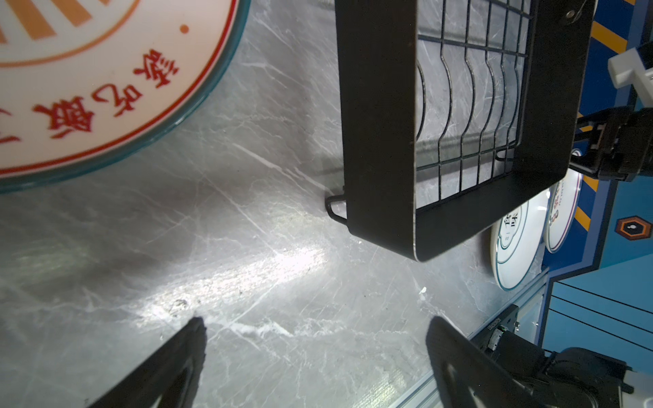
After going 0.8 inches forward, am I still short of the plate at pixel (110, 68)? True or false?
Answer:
True.
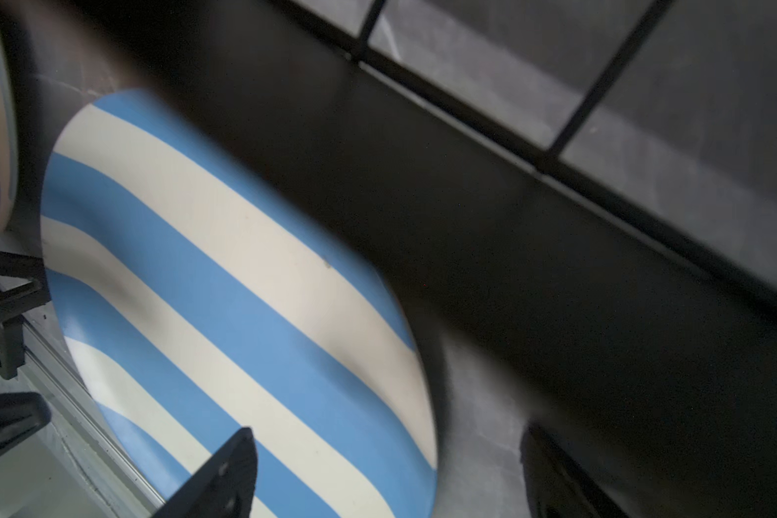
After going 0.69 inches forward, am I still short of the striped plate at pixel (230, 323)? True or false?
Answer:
True.
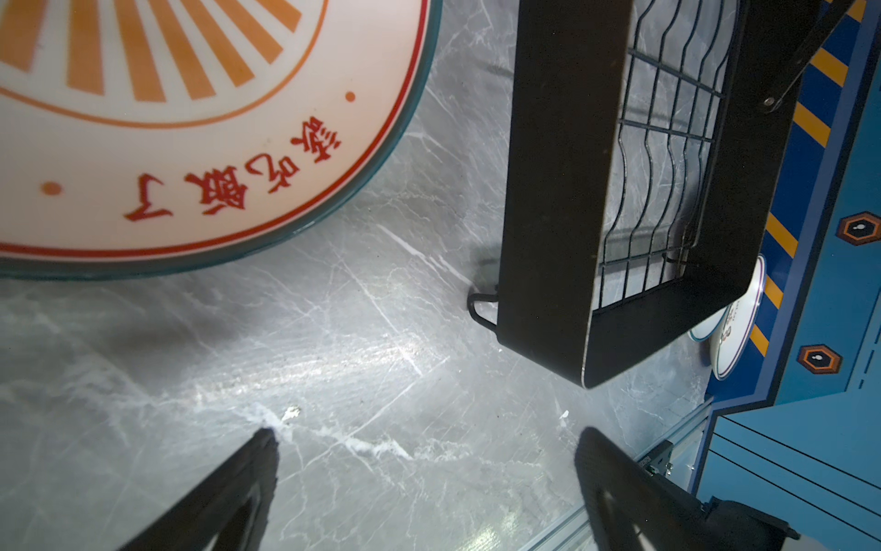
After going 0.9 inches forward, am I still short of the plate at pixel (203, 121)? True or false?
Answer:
True.
